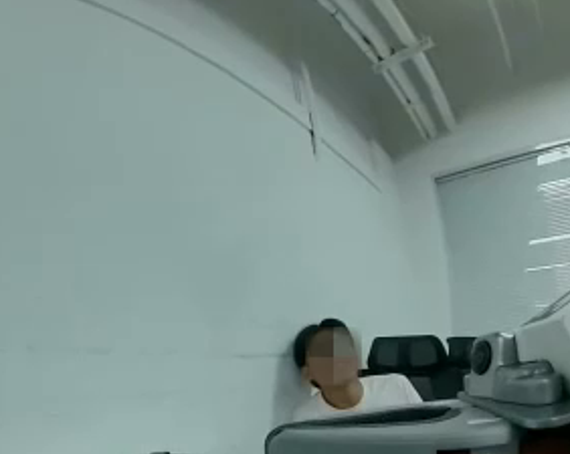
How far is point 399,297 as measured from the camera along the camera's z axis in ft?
7.082

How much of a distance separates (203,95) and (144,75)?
236 millimetres

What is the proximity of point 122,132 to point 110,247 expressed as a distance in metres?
0.338

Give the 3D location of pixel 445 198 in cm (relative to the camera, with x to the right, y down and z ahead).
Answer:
(131.8, -26.6, 262.5)

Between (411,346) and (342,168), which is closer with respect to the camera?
(411,346)

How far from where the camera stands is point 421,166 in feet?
9.139

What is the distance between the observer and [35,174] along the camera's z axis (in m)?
0.534

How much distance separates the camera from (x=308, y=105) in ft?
5.840

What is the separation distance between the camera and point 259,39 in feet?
5.432

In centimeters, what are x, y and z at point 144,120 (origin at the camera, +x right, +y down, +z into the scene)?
(-38.2, -33.1, 83.5)

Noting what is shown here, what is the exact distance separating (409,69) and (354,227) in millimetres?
1282

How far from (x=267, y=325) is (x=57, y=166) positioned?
783 millimetres

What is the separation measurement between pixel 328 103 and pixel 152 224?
5.525ft

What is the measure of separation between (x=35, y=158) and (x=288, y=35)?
75.53 inches

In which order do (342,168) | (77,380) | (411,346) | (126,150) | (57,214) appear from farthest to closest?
1. (342,168)
2. (411,346)
3. (126,150)
4. (57,214)
5. (77,380)

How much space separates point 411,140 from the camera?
289.9 cm

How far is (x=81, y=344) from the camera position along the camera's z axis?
0.501m

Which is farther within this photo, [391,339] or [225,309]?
[391,339]

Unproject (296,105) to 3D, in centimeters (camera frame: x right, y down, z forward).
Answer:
(7.6, -62.7, 165.7)

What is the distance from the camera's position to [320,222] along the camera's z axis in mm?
1467

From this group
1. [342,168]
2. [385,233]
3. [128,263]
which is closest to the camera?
[128,263]

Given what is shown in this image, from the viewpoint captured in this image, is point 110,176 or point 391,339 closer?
point 110,176

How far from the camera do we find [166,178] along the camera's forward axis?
831 millimetres
